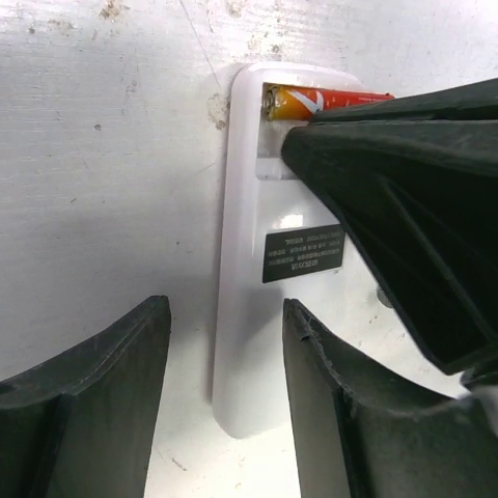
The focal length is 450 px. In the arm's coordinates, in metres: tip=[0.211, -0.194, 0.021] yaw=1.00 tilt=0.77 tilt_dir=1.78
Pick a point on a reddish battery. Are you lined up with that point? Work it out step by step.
Reddish battery: at (293, 103)
Going straight down, the gripper lands at: (221, 303)
Offset right in the image ≈ 0.024 m
Offset up in the image ≈ 0.063 m
Image right, in the arm's axes = (cos(yaw), sin(yaw)) = (cos(1.00), sin(1.00)) = (0.540, 0.841)
Image up, in the arm's axes = (-sin(yaw), cos(yaw)) = (-0.841, 0.540)
Move = offset right × image right + offset up × image up = 0.024 × (0.540, 0.841) + 0.063 × (-0.841, 0.540) = (-0.040, 0.054) m
New position = tip + move = (0.211, -0.194) + (-0.040, 0.054) = (0.171, -0.140) m
Distance to move = √((-0.040)² + 0.054²) = 0.067 m
Lined up (within 0.02 m)? 0.067 ≥ 0.02, so no
